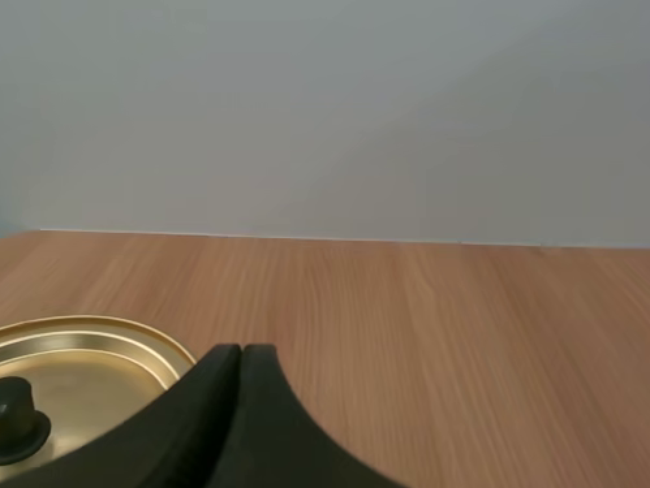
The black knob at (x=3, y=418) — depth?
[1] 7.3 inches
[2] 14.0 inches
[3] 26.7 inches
1
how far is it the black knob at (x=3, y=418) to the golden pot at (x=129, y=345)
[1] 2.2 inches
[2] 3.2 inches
2
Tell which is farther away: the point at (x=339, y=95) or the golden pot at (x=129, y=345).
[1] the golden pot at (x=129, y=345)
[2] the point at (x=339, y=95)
2
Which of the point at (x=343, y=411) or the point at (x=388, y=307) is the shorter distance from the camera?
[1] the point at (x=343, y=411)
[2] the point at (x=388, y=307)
1
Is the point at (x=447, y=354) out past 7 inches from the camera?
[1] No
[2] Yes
2
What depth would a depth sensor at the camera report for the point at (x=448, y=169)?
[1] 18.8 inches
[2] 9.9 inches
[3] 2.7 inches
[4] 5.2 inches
1
